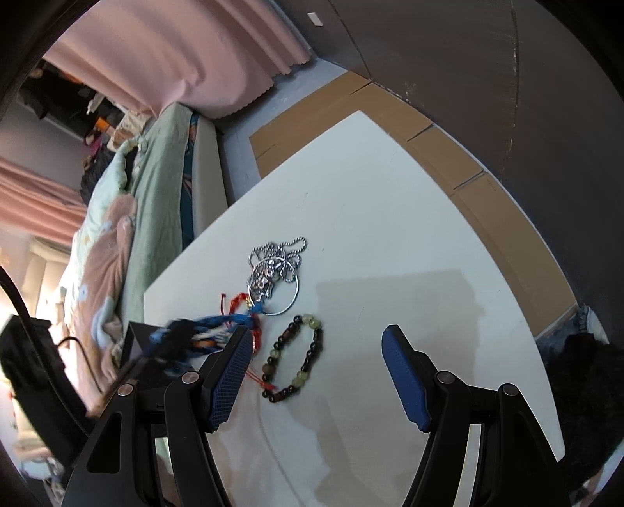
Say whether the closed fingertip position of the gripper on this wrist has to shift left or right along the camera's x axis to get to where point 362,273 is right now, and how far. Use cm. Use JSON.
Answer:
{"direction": "right", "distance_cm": 3.3}

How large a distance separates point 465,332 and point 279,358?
144 mm

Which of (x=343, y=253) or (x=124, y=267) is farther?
(x=124, y=267)

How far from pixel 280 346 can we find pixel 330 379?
0.167 feet

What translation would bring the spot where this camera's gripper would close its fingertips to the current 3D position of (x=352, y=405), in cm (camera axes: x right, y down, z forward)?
(2.5, 6.0, 2.1)

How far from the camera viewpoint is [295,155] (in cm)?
24.6

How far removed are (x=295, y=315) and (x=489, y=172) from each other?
0.696 metres

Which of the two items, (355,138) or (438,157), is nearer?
(355,138)

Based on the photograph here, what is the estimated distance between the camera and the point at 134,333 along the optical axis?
225mm

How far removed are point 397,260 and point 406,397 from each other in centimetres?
10.5

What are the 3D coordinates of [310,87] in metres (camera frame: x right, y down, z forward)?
(-0.028, -1.005, 1.057)

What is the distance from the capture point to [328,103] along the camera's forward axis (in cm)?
93.3

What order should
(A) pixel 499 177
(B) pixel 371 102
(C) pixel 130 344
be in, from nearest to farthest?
(C) pixel 130 344, (A) pixel 499 177, (B) pixel 371 102

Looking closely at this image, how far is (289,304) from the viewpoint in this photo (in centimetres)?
19.8

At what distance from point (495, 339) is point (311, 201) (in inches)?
7.37

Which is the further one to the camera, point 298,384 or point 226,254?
point 226,254

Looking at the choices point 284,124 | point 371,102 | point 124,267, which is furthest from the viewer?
point 284,124

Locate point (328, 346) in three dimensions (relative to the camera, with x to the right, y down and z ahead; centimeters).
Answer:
(0.9, 5.8, 17.3)

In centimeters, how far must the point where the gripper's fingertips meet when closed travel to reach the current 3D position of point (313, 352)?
5.3

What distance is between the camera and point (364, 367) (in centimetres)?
15.5

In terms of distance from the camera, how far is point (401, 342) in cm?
9.6

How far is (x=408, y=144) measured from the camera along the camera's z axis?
680mm

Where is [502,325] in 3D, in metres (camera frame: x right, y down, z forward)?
(0.116, 0.035, 0.113)

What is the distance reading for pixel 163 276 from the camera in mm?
327

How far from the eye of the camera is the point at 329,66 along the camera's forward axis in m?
1.056

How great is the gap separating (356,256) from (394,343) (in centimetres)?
9.2

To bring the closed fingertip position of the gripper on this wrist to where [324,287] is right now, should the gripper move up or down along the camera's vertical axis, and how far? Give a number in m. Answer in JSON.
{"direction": "up", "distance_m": 0.022}
